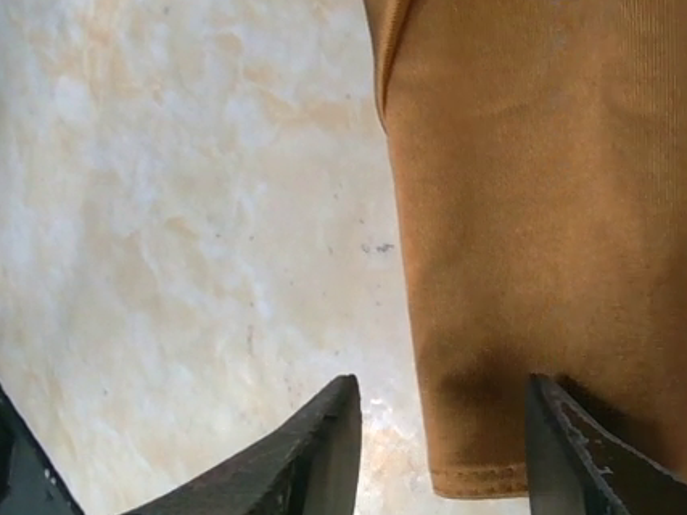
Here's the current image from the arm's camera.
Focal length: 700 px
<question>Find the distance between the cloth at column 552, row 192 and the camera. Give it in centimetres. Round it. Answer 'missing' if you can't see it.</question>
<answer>about 14 cm</answer>
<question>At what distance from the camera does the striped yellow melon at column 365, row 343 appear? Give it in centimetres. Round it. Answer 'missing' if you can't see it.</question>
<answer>missing</answer>
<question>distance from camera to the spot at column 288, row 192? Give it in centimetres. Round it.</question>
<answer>about 22 cm</answer>
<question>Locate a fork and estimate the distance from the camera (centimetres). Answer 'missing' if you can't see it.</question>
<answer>missing</answer>
